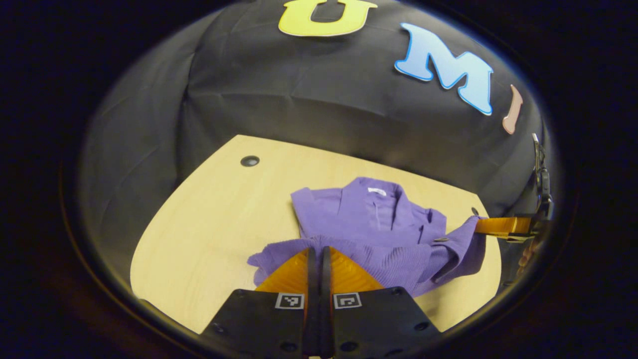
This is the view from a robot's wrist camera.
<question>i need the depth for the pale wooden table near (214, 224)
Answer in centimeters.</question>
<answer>Approximately 26.3 cm.</answer>
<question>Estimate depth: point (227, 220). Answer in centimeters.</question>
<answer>Approximately 27.8 cm.</answer>
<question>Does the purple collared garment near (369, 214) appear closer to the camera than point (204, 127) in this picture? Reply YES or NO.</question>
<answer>YES.</answer>
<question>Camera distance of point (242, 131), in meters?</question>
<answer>Approximately 0.604 m.</answer>
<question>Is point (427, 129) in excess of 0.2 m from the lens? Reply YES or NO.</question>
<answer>YES.</answer>
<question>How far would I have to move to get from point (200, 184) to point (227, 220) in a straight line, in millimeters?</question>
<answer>Approximately 179 mm.</answer>
